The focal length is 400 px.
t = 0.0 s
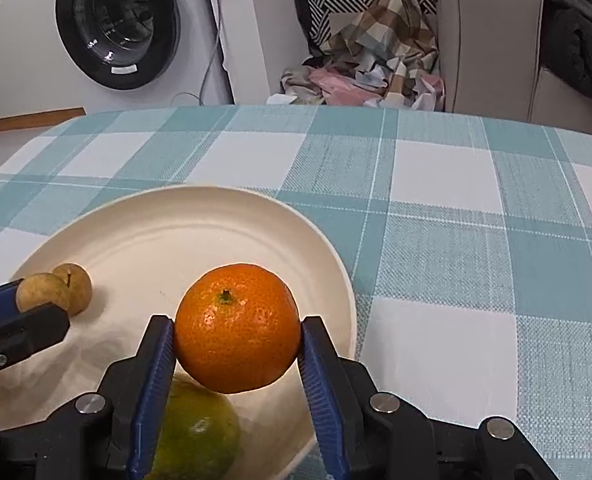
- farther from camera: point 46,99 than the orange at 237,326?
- yes
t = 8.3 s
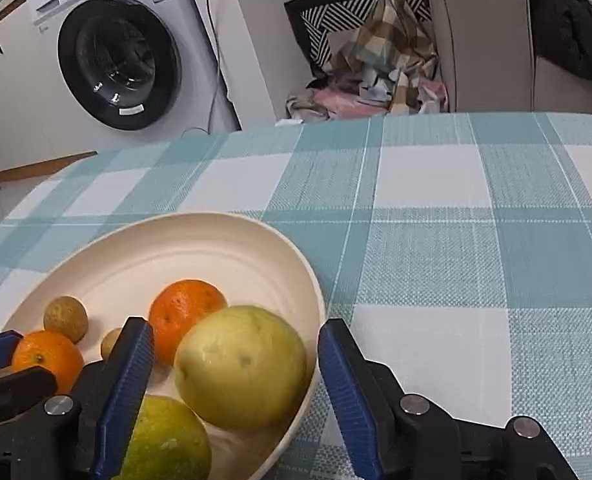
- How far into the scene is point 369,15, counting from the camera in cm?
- 127.5 cm from the camera.
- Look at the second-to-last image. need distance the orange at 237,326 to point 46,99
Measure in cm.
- Just about 183.7 cm.
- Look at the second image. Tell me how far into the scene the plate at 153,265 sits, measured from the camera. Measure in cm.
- About 23.9 cm from the camera.
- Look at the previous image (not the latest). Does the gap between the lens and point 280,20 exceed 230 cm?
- no
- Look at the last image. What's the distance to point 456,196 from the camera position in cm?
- Its depth is about 23.6 cm.
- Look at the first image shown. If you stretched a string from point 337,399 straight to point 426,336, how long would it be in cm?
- My estimate is 10.5 cm.
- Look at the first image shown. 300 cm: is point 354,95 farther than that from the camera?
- no
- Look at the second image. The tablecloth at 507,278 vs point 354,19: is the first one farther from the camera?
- no
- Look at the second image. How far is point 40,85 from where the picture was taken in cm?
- Around 131.6 cm.
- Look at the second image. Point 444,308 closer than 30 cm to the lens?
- yes
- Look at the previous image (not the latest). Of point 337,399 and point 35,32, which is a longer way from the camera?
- Point 35,32, I'd say.
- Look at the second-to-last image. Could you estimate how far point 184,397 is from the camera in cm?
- About 11.3 cm from the camera.
